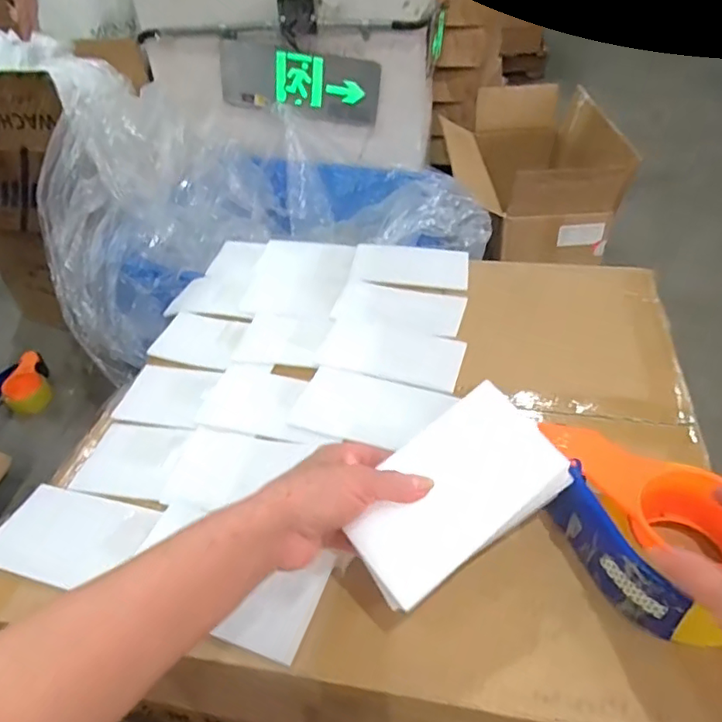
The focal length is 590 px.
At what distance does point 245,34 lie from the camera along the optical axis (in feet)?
4.327

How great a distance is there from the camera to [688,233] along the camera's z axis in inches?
71.21

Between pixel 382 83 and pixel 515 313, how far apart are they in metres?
0.897

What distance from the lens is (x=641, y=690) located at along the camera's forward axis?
1.164ft

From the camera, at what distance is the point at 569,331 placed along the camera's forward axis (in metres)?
0.617

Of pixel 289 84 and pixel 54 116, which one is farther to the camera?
pixel 289 84

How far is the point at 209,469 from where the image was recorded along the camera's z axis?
51.8 cm

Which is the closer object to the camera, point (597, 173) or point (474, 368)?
point (474, 368)

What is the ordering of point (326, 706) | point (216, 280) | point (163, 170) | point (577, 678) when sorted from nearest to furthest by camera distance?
point (577, 678) < point (326, 706) < point (216, 280) < point (163, 170)

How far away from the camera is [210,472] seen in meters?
0.517

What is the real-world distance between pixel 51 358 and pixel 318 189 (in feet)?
3.054

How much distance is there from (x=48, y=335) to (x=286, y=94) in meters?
0.959

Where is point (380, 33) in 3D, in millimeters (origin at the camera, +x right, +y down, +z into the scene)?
(42, -698, 1252)

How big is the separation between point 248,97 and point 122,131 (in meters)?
0.371

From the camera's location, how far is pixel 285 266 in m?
0.754

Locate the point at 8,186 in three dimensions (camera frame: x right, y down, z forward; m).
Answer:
(-0.821, -0.407, 1.368)

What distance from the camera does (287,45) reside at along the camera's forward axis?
1.261 metres

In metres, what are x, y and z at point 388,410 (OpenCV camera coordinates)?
(0.027, 0.048, 0.569)

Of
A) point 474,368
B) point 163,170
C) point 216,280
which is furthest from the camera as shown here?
point 163,170

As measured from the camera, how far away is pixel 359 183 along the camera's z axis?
1.360m

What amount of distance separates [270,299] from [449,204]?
21.30 inches

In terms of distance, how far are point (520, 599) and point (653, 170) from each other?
2.232 m

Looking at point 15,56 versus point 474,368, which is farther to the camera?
point 15,56
